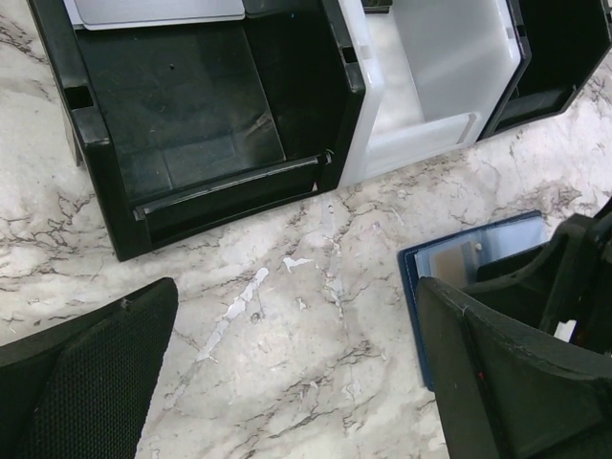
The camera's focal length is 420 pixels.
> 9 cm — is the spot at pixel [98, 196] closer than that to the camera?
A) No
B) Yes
A)
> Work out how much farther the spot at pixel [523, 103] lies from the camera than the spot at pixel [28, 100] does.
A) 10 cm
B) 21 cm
A)
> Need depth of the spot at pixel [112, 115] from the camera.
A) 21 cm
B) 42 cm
A)
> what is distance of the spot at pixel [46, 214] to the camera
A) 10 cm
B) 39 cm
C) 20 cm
C)
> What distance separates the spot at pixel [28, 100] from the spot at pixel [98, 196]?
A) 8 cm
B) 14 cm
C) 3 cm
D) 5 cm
A)
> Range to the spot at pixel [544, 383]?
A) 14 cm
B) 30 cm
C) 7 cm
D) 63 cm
C)
